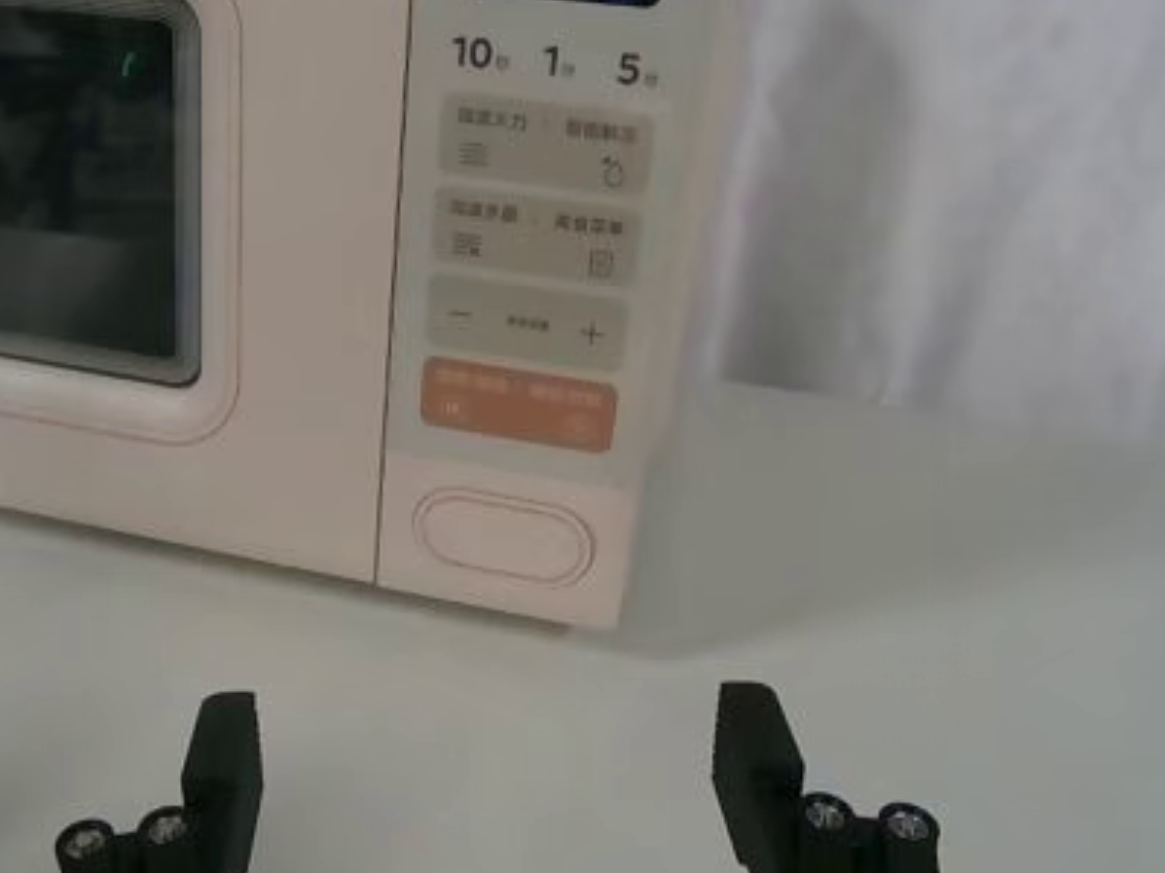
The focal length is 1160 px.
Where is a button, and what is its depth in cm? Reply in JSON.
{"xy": [497, 535], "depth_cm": 35.7}
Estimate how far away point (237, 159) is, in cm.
33.4
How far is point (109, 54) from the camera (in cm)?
33.4
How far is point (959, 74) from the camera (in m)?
0.59
